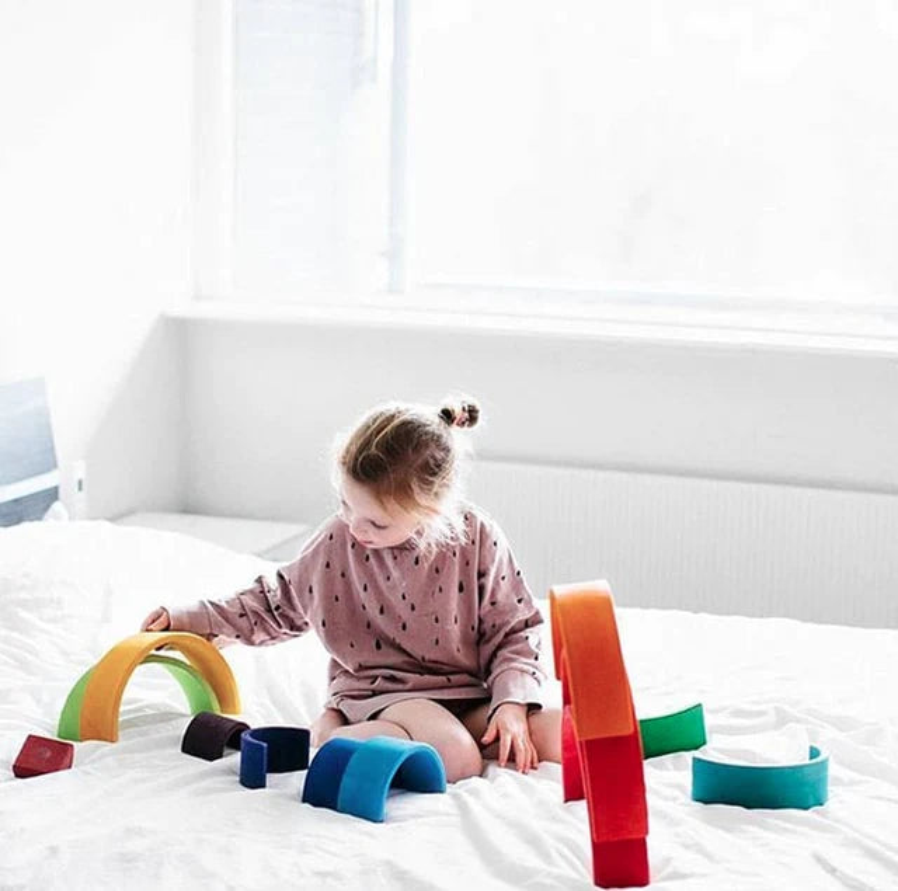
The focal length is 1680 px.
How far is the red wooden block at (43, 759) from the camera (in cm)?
205.5
